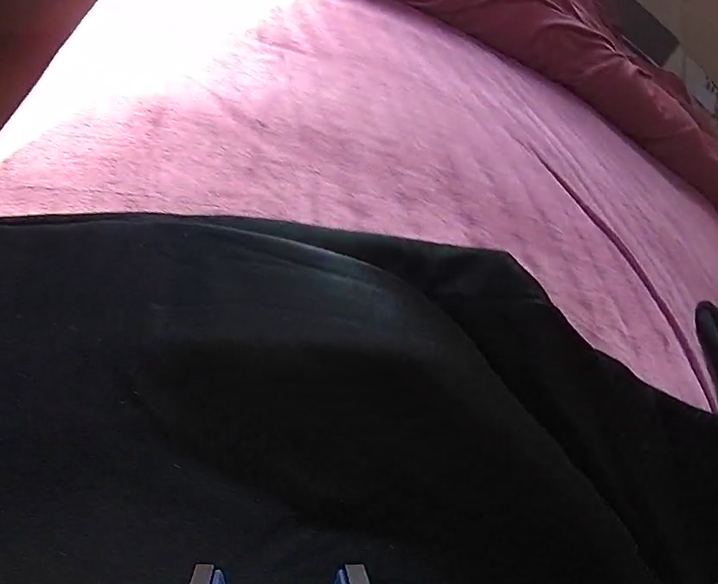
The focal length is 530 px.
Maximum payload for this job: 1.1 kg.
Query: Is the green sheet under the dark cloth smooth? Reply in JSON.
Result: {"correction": "the sheet is pink, not green", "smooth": false}
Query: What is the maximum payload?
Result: 1.1 kg
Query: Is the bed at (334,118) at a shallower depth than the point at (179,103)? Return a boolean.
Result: False
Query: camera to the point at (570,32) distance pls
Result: The camera is 1084 millimeters from the point at (570,32).
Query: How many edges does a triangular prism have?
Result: Nine edges
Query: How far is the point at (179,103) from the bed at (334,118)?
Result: About 121 millimeters apart.
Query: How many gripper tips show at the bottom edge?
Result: Two gripper tips
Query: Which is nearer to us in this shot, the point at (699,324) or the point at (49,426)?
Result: The point at (49,426) is the nearer one.
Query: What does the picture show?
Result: A large dark cloth lies in front of a sunlit pink surface with reddish fabric along its far side, and gripper tips show at the lower edge.
